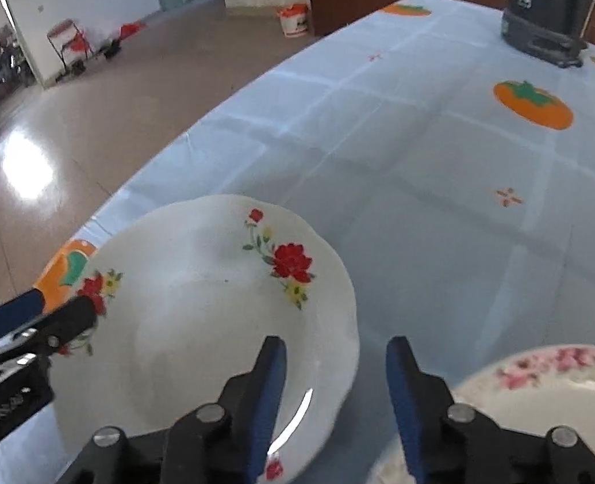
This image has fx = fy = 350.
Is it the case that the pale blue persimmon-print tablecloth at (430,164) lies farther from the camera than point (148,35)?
No.
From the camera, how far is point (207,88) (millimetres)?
2232 millimetres.
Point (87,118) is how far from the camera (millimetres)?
2479 millimetres.
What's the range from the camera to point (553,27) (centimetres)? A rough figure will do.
30 centimetres.
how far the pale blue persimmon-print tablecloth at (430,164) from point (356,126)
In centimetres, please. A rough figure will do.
7 centimetres.
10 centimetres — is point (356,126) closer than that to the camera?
No.
